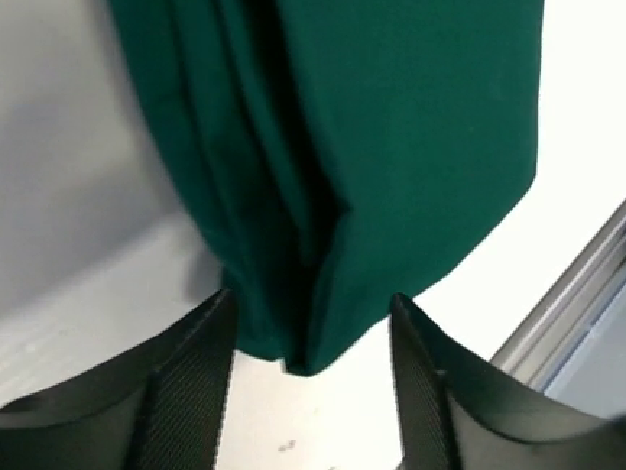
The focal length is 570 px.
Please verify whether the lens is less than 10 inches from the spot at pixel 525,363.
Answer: No.
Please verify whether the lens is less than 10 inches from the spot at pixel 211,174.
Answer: Yes.
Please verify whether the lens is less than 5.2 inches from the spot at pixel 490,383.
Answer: Yes.
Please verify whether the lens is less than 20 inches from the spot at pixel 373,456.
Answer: Yes.
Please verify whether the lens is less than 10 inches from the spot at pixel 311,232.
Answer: Yes.
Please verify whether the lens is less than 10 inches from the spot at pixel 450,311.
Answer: No.
